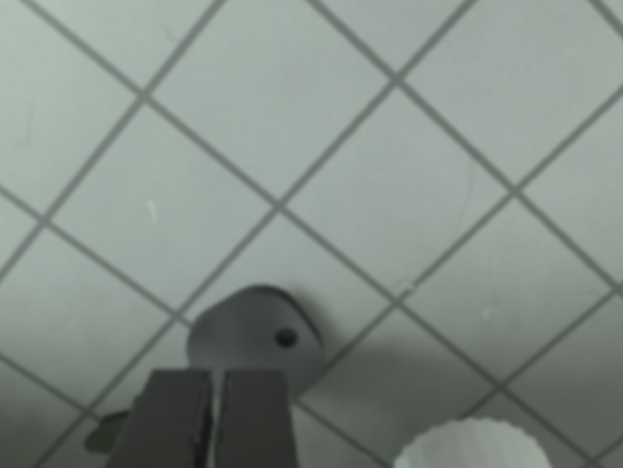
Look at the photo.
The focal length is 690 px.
distance point (x=603, y=291) to point (x=92, y=357) (cm) = 9.0
Euclidean point (x=67, y=361)–the key seen at (x=240, y=345) (cm) = 3.2
point (x=92, y=357) camera distance (cm) = 12.1
